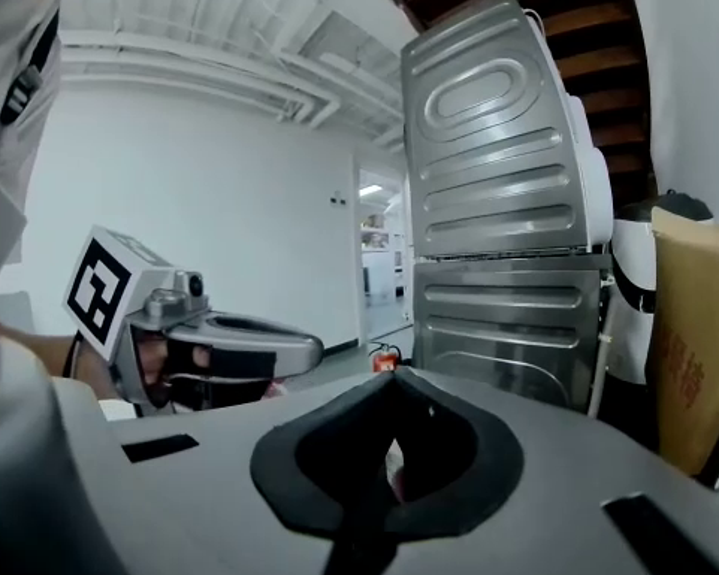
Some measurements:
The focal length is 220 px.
Query: Of the two, the surface at (355, 265) and the surface at (280, 61), which is closest to the camera?
Result: The surface at (280, 61)
Query: Which is closer: the surface at (256, 288), the surface at (414, 320)?
Result: The surface at (414, 320)
Query: what is distance of the surface at (474, 286) to the camera
Result: 53 centimeters
Query: How far away does the surface at (347, 139) sit from the point where this was shot?
Result: 210 centimeters
Query: In this photo, does the surface at (359, 287) lie less than 500 centimeters from the point the shot was taken from? Write 1 for yes and 0 for no.
Result: 1
Query: How much is the distance from the surface at (474, 286) to the surface at (359, 287)?
Result: 185 centimeters
